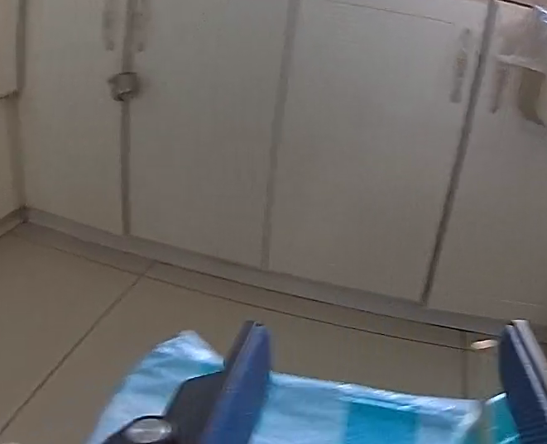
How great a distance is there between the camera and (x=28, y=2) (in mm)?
1065

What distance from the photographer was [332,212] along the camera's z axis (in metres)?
1.050

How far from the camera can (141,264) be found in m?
1.262

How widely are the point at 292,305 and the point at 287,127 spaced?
1.355 feet

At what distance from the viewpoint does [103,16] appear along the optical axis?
40.29 inches

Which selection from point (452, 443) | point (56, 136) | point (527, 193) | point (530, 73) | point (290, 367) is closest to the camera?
point (452, 443)

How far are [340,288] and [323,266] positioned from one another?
6.4 centimetres

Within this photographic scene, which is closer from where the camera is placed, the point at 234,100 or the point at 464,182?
the point at 464,182

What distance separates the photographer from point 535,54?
711mm

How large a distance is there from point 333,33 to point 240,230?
1.563 ft

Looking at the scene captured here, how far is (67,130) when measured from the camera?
1.172m

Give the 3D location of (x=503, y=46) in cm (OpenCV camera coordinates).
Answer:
(39.5, -31.2, 79.0)

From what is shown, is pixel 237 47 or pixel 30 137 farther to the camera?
pixel 30 137

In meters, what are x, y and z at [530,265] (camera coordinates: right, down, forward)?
(0.531, 0.096, 0.959)

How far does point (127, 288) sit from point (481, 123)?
860mm

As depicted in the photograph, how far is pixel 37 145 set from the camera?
1224mm

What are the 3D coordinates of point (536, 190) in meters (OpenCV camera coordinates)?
(0.506, -0.060, 0.890)

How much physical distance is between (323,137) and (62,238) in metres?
0.798

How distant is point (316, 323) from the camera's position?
111.1 centimetres

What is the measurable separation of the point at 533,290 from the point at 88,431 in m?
0.929

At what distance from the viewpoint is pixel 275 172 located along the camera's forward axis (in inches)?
41.41

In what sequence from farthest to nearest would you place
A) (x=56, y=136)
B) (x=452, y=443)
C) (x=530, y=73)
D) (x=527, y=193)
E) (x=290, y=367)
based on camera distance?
(x=56, y=136) → (x=290, y=367) → (x=527, y=193) → (x=530, y=73) → (x=452, y=443)

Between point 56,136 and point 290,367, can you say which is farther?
point 56,136
